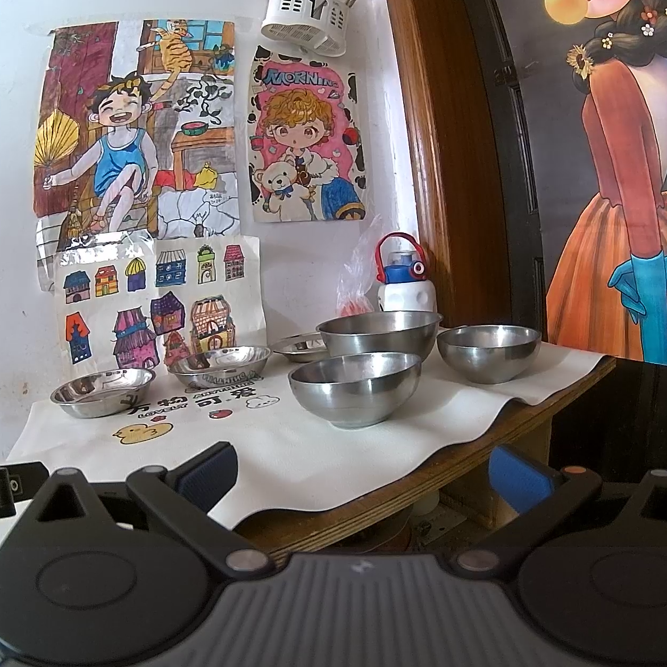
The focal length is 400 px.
**Question:** I'd like to know the width of the medium bowl @ (355, 388). Roughly is fine.
**Answer:** 4in

**Question:** Tell me the distance between the medium bowl @ (355, 388) and the wooden table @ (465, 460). Roughly is fine.
**Answer:** 4in

**Question:** Please identify which of the wooden table and the small bowl @ (488, 352) is nearest the camera.
**Answer:** the wooden table

**Question:** Distance of the medium bowl @ (355, 388) from the lens? Roughly is fine.
**Answer:** 13in

